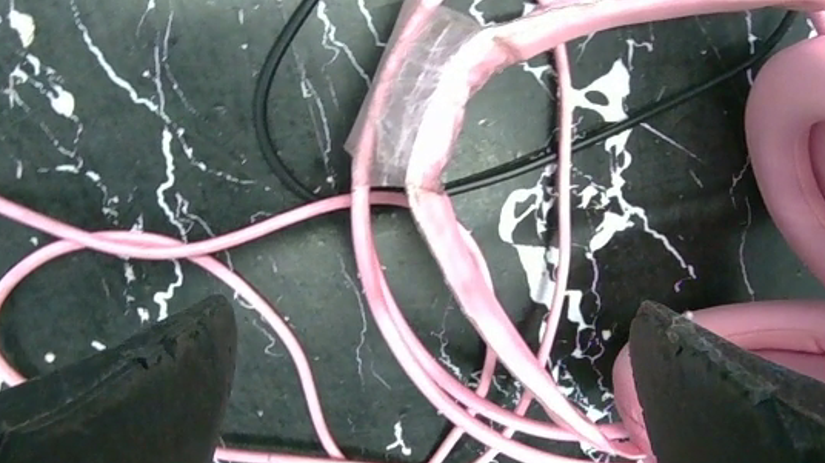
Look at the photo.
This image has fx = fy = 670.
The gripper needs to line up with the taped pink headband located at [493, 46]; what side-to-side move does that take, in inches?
Right 0.6 in.
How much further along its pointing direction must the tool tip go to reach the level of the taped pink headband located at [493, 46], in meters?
0.064 m.
